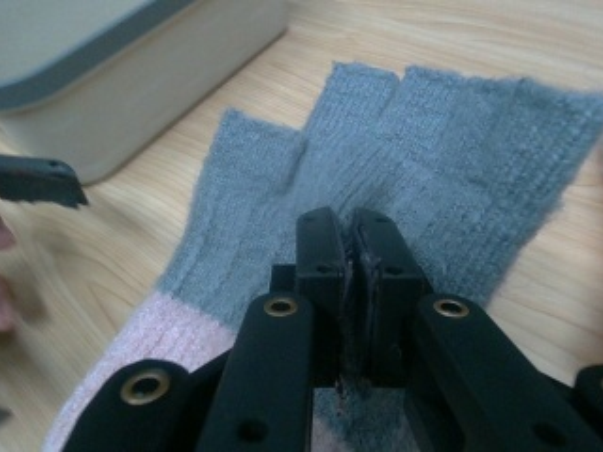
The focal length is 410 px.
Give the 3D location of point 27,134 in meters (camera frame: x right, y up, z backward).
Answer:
(-0.162, 0.054, -0.240)

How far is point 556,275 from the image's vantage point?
0.21 m

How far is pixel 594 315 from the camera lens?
19.3 centimetres

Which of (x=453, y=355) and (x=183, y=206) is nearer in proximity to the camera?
(x=453, y=355)

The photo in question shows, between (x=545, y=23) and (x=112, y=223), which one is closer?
(x=112, y=223)

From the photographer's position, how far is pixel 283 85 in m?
0.33

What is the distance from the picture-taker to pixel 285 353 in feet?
0.20

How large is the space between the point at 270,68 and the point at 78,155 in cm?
16.8

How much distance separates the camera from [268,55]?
0.36 meters

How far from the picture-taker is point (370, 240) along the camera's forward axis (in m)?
0.09

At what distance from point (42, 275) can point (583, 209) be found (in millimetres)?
316

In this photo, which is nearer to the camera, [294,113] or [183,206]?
[183,206]

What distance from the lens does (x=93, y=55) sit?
233 mm

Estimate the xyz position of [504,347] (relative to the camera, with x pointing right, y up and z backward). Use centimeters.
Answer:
(3.0, -1.8, -6.1)

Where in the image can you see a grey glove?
(430, 149)

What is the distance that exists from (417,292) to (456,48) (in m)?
0.32

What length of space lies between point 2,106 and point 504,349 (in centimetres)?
26.1

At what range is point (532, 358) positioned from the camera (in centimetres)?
18.5
